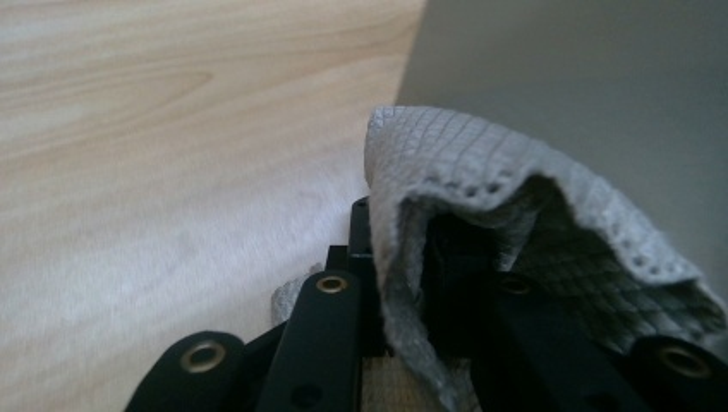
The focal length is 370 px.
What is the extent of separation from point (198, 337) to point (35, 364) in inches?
2.63

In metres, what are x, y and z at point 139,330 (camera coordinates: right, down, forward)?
(-0.061, 0.034, 0.101)

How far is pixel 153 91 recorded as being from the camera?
134mm

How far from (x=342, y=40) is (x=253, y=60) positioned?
3.9 cm

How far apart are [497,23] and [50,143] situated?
188 millimetres

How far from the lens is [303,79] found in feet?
0.479

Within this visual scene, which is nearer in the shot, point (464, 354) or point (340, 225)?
point (464, 354)

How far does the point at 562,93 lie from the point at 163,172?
0.164 m

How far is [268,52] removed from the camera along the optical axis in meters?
0.149

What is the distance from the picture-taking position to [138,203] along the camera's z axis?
0.116 meters

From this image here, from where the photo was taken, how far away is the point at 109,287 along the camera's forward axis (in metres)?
0.105

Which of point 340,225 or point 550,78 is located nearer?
point 340,225

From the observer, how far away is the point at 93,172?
0.387 ft

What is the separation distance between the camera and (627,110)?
0.545 feet

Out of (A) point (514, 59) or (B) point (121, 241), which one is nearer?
(B) point (121, 241)

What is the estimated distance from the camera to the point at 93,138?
4.83 inches

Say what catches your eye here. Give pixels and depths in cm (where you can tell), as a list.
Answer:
- grey panel [603,103]: 16.6 cm
- cloth [464,163]

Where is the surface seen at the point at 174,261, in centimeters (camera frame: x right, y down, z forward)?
(-5.6, 1.6, 11.0)
